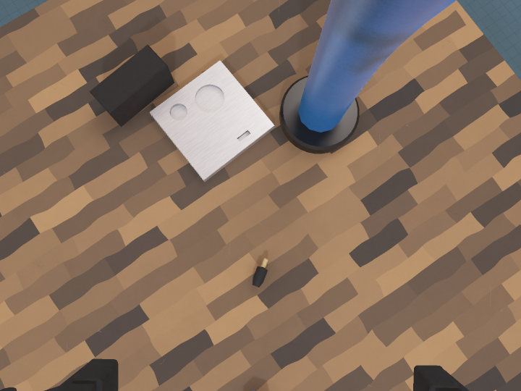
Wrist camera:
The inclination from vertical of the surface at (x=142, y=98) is 0 degrees.
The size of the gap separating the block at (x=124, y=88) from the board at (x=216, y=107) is 0.011 meters.
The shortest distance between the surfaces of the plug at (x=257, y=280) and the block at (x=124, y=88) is 0.220 meters.
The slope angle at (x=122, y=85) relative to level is 0 degrees.
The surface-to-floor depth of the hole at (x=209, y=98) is 0.004 meters.
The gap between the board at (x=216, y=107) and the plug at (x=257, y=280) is 0.108 meters.
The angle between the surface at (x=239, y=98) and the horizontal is 0 degrees.
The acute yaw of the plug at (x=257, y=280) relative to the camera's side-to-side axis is 69 degrees.
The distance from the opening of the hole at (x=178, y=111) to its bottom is 0.005 meters.
